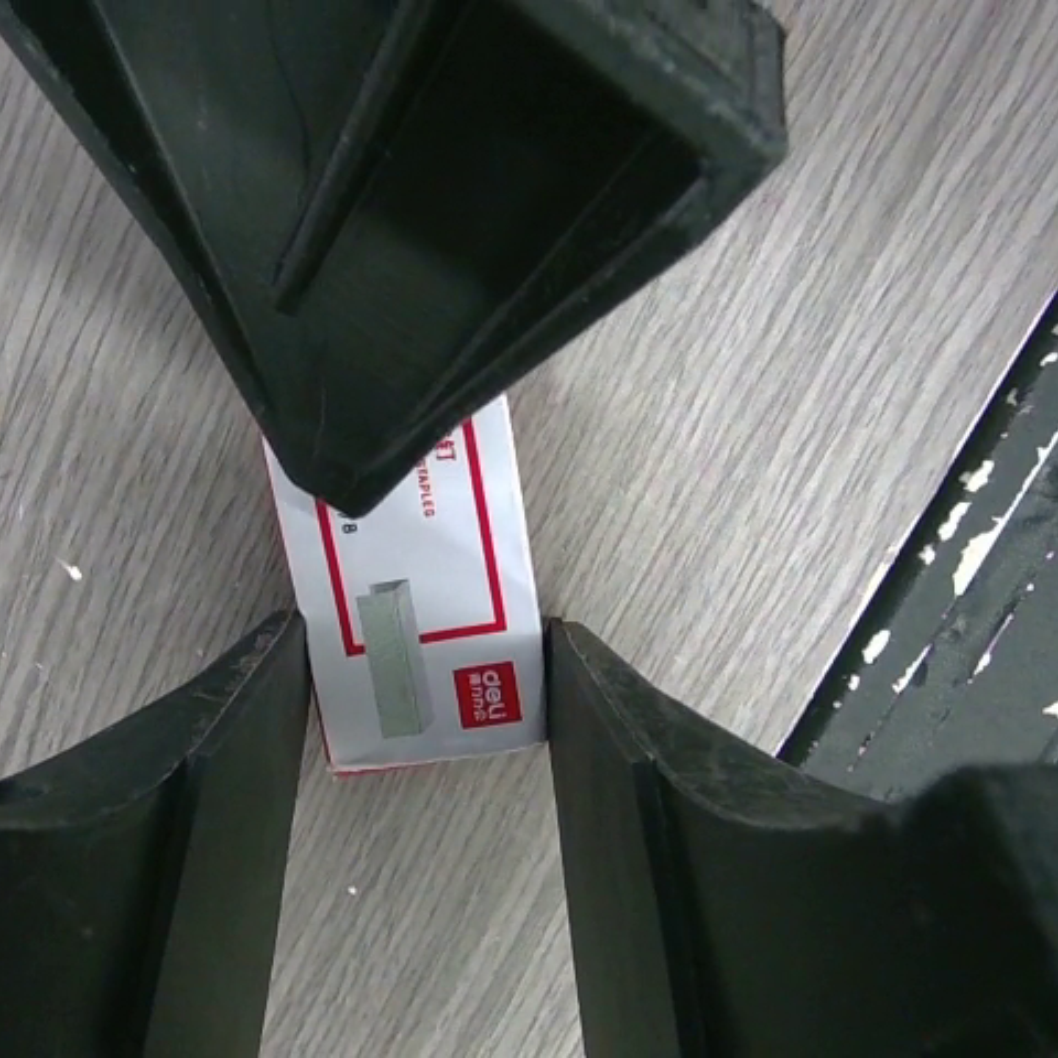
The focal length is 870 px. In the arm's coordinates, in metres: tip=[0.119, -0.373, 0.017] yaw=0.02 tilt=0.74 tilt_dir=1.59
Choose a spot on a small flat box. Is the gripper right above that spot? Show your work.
Small flat box: at (435, 580)
Where the gripper would land: (424, 630)
Error right in the image: about 0.001 m
Error up in the image: about 0.011 m
Image right, in the arm's axes = (cos(yaw), sin(yaw)) = (cos(0.02), sin(0.02)) = (1.000, 0.020)
Image up, in the arm's axes = (-sin(yaw), cos(yaw)) = (-0.020, 1.000)
Move = error right * image right + error up * image up = 0.001 * (1.000, 0.020) + 0.011 * (-0.020, 1.000) = (0.001, 0.011) m
Goal = tip + move = (0.119, -0.373) + (0.001, 0.011) = (0.120, -0.362) m
Distance to move = sqrt(0.001^2 + 0.011^2) = 0.011 m
Lined up (within 0.02 m)? 0.011 < 0.02, so yes
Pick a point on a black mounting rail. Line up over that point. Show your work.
Black mounting rail: at (1032, 549)
Where the gripper would land: (424, 630)
Error right in the image: about 0.105 m
Error up in the image: about 0.015 m
Image right, in the arm's axes = (cos(yaw), sin(yaw)) = (cos(0.02), sin(0.02)) = (1.000, 0.020)
Image up, in the arm's axes = (-sin(yaw), cos(yaw)) = (-0.020, 1.000)
Move = error right * image right + error up * image up = 0.105 * (1.000, 0.020) + 0.015 * (-0.020, 1.000) = (0.105, 0.017) m
Goal = tip + move = (0.119, -0.373) + (0.105, 0.017) = (0.224, -0.356) m
Distance to move = sqrt(0.105^2 + 0.017^2) = 0.106 m
Lined up before the move (within 0.02 m)? 0.106 >= 0.02, so no
